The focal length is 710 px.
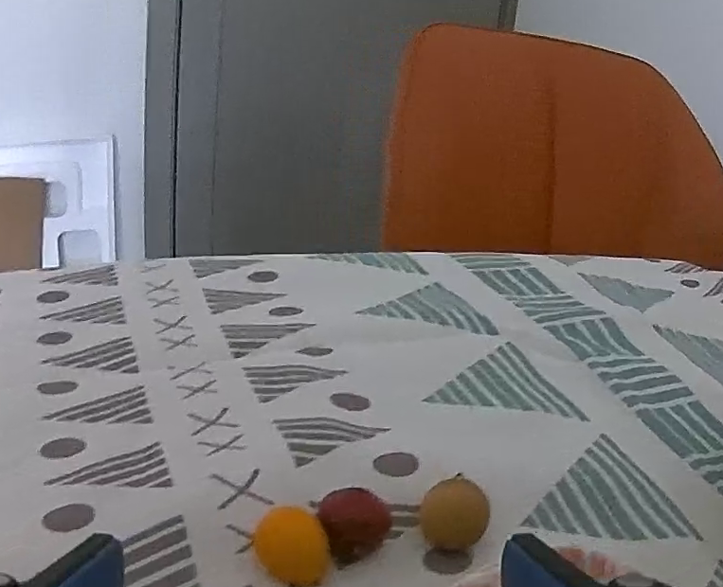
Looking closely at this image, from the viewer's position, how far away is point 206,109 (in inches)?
60.44

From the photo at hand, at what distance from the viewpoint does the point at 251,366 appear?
0.326 m

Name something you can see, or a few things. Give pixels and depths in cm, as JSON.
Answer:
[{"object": "orange chair", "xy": [551, 162], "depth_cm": 78.9}]

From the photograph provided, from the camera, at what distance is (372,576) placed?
0.222m

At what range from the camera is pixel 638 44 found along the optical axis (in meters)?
1.268

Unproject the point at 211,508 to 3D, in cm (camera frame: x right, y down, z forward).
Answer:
(-5.1, 7.4, 23.1)

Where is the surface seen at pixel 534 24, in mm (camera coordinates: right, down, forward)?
(421, -658, 1589)

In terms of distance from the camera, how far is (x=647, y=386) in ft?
1.163

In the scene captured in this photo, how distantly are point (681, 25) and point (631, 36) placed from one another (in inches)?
5.67

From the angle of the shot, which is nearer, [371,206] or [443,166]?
[443,166]

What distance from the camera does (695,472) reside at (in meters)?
0.291

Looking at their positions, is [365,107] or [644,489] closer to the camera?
[644,489]

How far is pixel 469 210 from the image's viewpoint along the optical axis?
0.703 m

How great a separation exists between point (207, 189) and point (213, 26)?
15.01 inches

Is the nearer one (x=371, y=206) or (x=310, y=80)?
(x=310, y=80)

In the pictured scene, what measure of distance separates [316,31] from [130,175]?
53.8 cm

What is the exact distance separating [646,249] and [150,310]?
2.079 ft

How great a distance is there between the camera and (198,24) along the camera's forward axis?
1.450 meters
